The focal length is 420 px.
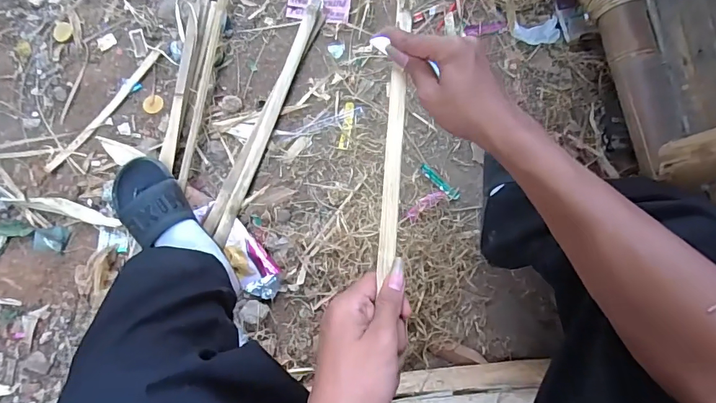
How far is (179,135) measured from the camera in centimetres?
76.6

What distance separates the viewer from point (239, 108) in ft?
2.647

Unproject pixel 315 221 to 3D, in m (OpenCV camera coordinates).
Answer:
(-0.079, 0.037, 0.784)

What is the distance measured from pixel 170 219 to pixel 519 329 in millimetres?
633

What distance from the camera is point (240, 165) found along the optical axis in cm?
77.5

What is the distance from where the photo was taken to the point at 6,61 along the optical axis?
785 millimetres

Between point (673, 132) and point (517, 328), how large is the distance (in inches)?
15.95

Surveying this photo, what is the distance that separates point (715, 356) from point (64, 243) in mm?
894

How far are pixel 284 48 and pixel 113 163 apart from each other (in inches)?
15.30

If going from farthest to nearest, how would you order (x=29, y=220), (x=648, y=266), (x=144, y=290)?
1. (x=29, y=220)
2. (x=144, y=290)
3. (x=648, y=266)

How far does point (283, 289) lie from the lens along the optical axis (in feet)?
2.554

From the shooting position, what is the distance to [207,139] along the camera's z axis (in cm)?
79.1

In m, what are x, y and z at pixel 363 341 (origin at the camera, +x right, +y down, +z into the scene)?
(0.004, 0.096, 0.294)

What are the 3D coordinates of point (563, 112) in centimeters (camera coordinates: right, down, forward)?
(39.4, -17.0, 81.0)

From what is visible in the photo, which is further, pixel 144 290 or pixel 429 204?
pixel 429 204

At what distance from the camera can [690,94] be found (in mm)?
555

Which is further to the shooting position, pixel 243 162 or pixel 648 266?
pixel 243 162

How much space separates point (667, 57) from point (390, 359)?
0.561 m

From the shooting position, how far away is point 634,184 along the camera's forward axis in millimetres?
389

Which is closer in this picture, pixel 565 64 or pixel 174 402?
pixel 174 402

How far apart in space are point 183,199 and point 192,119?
0.157 meters

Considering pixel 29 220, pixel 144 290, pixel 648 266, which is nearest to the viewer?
pixel 648 266

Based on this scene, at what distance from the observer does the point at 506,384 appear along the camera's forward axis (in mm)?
637
